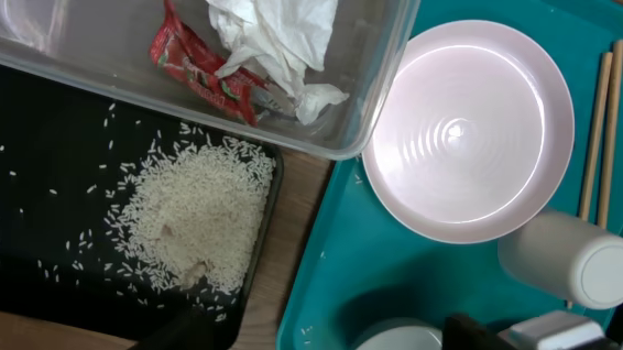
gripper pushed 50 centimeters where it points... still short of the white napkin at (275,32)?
Nope.
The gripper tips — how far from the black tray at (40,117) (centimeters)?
Roughly 32.4 centimeters.
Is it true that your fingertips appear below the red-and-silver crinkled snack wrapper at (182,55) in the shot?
Yep.
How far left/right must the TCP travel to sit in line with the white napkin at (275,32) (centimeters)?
3.8 centimeters left.
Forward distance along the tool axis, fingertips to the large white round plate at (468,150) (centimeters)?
Roughly 23.7 centimeters.
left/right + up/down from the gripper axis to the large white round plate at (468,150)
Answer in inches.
4.9 inches right, 1.2 inches down.
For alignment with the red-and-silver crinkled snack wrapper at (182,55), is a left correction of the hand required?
Yep.
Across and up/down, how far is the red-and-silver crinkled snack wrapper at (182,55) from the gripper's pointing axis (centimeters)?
10.3 centimeters left, 5.3 centimeters up.
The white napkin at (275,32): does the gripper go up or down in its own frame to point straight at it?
Up.
